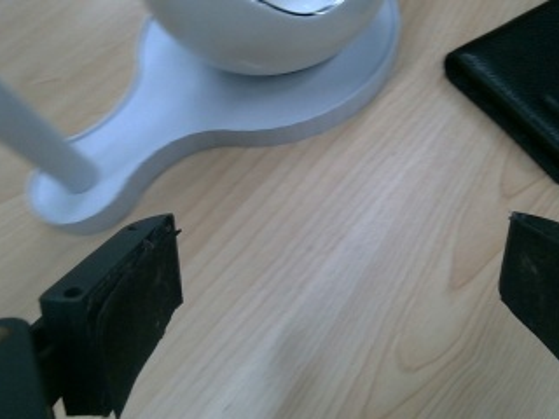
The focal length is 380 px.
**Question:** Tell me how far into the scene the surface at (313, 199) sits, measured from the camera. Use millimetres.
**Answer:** 199

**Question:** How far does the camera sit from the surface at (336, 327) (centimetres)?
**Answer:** 16.9

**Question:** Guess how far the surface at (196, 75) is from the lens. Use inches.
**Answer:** 9.2

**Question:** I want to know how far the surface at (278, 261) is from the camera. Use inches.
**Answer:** 7.4

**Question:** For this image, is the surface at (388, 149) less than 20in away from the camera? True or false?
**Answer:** true

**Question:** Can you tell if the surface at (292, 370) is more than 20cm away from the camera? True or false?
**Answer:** false

